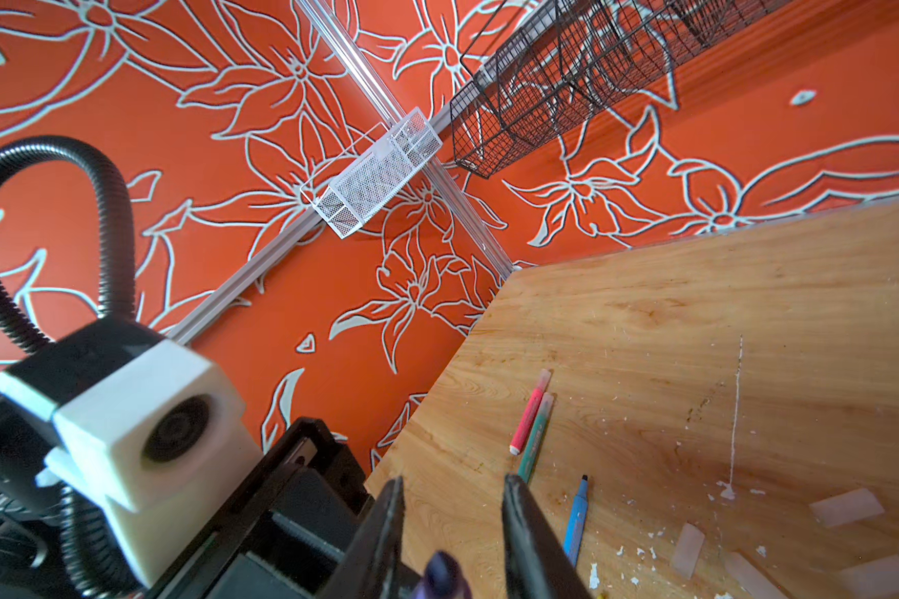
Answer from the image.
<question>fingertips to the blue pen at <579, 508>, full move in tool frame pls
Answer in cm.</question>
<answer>13.7cm to the right, 26.6cm down and 16.9cm forward</answer>
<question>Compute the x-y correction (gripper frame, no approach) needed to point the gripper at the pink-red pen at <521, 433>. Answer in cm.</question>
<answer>10.2cm to the right and 29.8cm down</answer>
